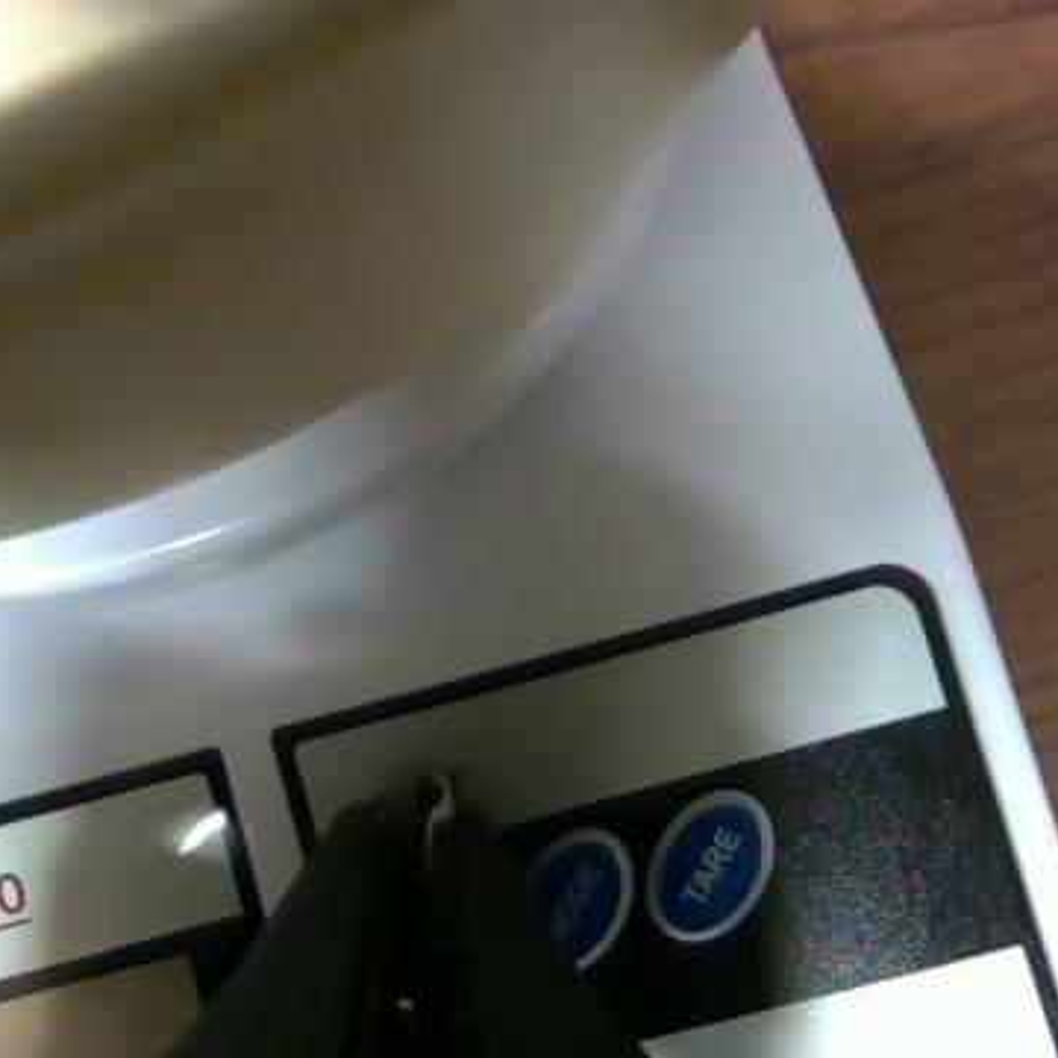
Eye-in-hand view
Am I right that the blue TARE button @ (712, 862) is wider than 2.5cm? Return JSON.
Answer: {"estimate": false}
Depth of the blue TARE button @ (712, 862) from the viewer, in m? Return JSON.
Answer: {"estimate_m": 0.094}
